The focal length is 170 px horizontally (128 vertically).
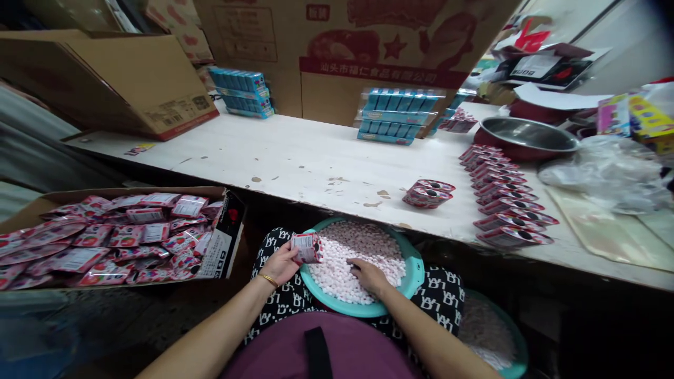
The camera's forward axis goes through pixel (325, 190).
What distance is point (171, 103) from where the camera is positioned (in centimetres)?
60.8

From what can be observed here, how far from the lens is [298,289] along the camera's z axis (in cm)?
38.6

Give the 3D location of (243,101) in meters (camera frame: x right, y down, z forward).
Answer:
(-0.366, -0.528, 0.743)

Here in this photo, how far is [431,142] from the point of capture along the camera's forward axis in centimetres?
69.2

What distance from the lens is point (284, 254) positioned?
0.37 m

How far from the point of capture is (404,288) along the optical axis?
0.41m

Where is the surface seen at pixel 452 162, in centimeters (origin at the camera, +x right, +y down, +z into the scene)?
(45.7, -13.4, 59.9)

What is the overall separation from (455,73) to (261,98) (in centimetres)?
69.8

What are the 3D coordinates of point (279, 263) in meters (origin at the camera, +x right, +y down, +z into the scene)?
(-0.098, 0.206, 0.354)

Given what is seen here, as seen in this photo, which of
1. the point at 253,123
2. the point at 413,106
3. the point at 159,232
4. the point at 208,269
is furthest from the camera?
the point at 253,123

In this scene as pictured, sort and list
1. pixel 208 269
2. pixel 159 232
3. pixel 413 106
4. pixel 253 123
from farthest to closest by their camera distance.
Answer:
1. pixel 253 123
2. pixel 413 106
3. pixel 159 232
4. pixel 208 269

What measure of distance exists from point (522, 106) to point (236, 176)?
139.2cm

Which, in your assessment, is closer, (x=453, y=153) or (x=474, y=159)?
(x=474, y=159)

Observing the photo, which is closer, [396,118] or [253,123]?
[396,118]

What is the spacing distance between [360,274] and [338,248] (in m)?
0.10

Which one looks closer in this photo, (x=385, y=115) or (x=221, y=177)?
(x=221, y=177)

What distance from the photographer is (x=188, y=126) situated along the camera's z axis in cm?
70.5

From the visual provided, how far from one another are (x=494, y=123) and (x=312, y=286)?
962 mm

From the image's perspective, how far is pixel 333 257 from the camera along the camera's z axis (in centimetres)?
46.8

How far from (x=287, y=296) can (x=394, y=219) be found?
335 mm

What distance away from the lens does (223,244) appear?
0.45 metres

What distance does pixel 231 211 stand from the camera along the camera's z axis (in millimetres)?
501

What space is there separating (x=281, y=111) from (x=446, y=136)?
0.78 metres
